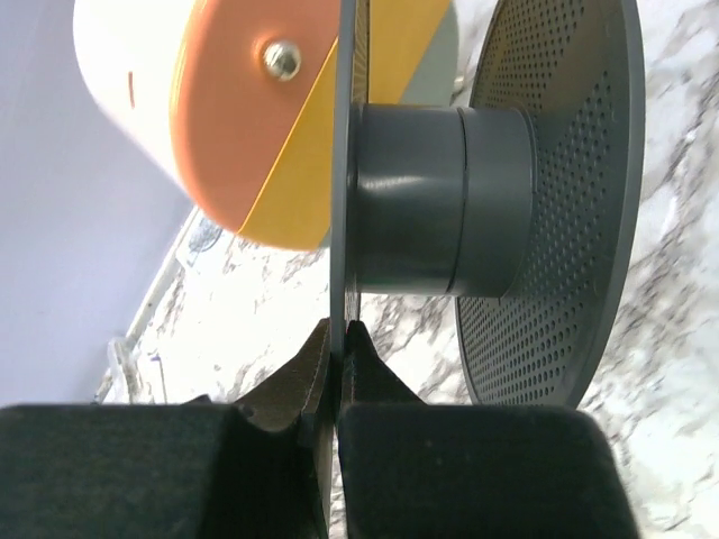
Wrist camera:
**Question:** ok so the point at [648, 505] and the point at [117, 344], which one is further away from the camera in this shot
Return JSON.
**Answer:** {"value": "point at [117, 344]"}

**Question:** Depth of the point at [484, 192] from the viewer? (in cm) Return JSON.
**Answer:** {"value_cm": 15.1}

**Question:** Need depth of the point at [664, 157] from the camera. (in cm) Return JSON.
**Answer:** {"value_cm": 31.6}

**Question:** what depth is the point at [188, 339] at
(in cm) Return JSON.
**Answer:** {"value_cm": 59.7}

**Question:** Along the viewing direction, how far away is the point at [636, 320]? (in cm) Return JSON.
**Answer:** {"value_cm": 31.7}

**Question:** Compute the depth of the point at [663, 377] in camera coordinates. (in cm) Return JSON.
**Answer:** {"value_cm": 30.5}

